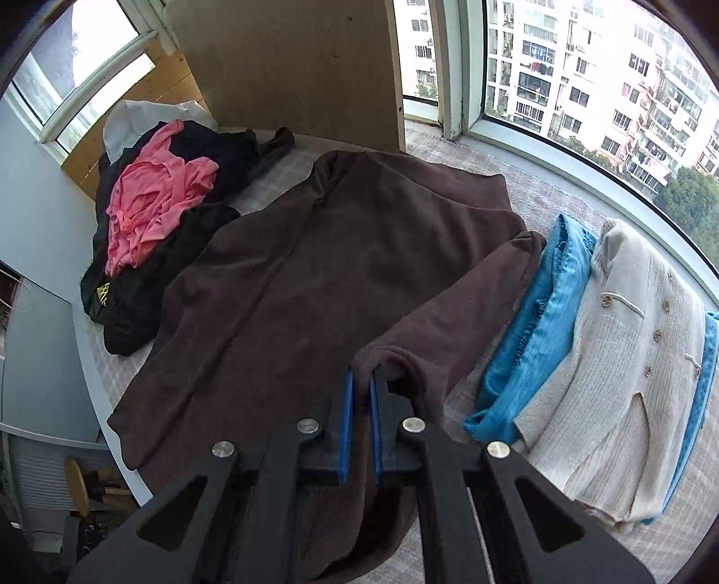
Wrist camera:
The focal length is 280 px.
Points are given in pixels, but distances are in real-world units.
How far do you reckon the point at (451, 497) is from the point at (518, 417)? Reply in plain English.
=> The direct distance between the point at (451, 497) and the point at (518, 417) works out to 16.0cm.
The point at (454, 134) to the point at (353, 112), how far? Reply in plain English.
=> In the real scene, the point at (454, 134) and the point at (353, 112) are separated by 14.9cm, point to point.
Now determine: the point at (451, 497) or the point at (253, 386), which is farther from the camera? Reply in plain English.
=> As for the point at (451, 497) and the point at (253, 386), the farther away is the point at (253, 386).
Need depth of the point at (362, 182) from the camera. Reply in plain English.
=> The photo places the point at (362, 182) at a depth of 30.5cm.
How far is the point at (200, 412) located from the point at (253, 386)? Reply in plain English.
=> Straight-line distance, the point at (200, 412) to the point at (253, 386): 7.8cm.
